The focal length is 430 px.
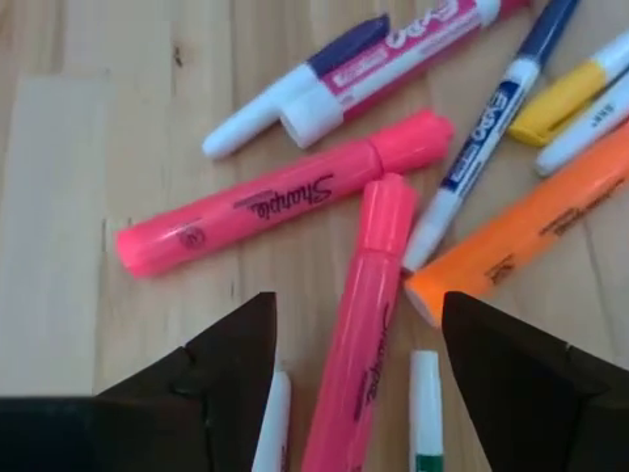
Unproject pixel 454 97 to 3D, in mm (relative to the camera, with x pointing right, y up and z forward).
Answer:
(54, 53, 162)

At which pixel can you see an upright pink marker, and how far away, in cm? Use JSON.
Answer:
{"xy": [361, 327], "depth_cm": 13.3}

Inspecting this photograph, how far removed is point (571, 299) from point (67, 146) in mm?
200

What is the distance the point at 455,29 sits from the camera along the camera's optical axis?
15.7cm

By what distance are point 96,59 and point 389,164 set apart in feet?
0.45

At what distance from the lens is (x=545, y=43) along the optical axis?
0.16m

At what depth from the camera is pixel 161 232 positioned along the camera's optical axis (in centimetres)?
14.7

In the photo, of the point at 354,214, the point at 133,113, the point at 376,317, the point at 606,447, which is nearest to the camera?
the point at 606,447

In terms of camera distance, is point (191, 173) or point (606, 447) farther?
point (191, 173)

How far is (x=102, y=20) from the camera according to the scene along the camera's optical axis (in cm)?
19.3

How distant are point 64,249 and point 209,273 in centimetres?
5.9

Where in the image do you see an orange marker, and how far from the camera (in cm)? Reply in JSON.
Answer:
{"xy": [560, 197], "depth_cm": 13.3}

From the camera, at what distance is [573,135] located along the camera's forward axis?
14.5 cm

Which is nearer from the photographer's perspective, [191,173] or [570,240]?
[570,240]

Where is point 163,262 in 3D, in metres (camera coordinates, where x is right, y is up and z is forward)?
(-0.052, -0.009, 0.148)

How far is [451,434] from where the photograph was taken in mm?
132

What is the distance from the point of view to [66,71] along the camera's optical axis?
187 millimetres

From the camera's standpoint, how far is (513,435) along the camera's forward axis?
75 millimetres

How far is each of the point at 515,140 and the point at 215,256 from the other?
0.12 metres
